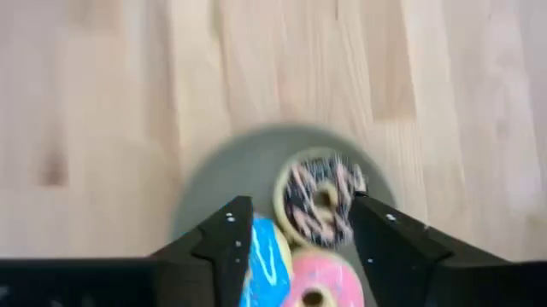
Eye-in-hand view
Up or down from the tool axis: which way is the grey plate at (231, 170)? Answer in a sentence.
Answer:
For pointing at the grey plate at (231, 170), the required vertical shift in the tool frame is down.
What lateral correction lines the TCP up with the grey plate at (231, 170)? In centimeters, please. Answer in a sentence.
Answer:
The side offset from the fingertips to the grey plate at (231, 170) works out to 4.9 centimeters left.
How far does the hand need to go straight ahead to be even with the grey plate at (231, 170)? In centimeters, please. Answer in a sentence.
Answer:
For the fingertips to be even with the grey plate at (231, 170), the arm must advance 13.2 centimeters.
